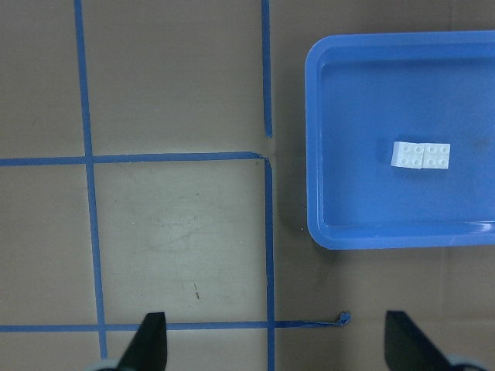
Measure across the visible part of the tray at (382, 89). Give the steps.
True size ≈ 26.6 cm
Edges: (399, 34), (402, 246)
Size in pixels = √((402 - 399)² + (246 - 34)²) = 212 px
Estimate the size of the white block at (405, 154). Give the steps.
True size ≈ 3.6 cm
Edges: (393, 153), (422, 156)
Size in pixels = √((422 - 393)² + (156 - 153)²) = 29 px
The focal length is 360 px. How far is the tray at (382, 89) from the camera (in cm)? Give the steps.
Distance = focal length · true size / size in pixels = 360 · 26.6 / 212 = 45.2 cm
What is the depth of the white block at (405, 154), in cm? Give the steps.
Distance = focal length · true size / size in pixels = 360 · 3.6 / 29 = 44.7 cm
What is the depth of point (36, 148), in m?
0.484
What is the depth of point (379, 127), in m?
0.475
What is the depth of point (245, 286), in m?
0.503
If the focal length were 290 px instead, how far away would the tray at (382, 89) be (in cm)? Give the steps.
Distance = focal length · true size / size in pixels = 290 · 26.6 / 212 = 36.4 cm
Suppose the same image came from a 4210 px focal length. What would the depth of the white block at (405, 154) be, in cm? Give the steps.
Distance = focal length · true size / size in pixels = 4210 · 3.6 / 29 = 522.6 cm
